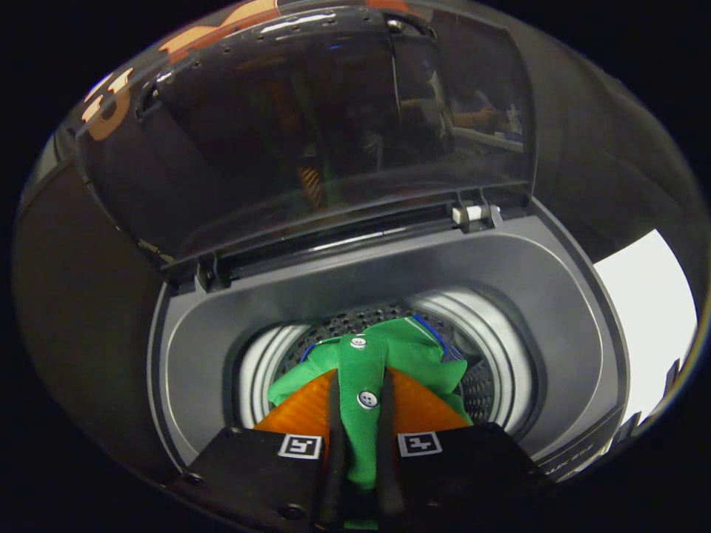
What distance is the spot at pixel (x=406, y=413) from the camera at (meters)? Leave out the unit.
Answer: 0.086
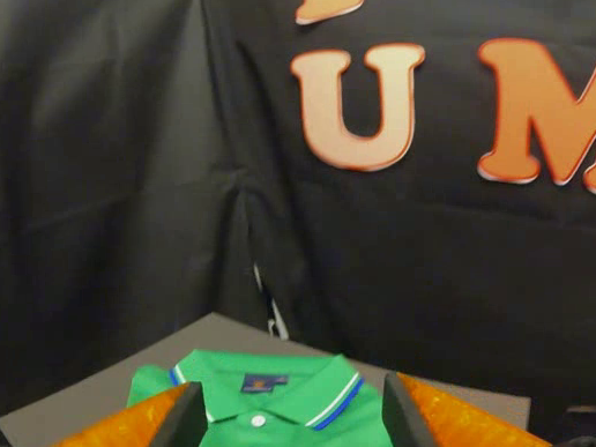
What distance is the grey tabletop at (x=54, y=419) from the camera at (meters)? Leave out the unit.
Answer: 0.253
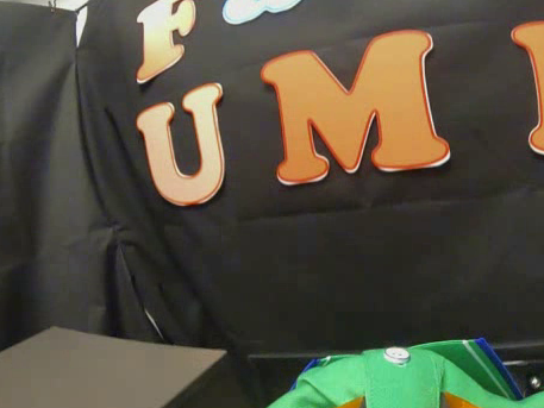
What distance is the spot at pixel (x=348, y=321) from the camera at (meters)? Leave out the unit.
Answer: 0.872
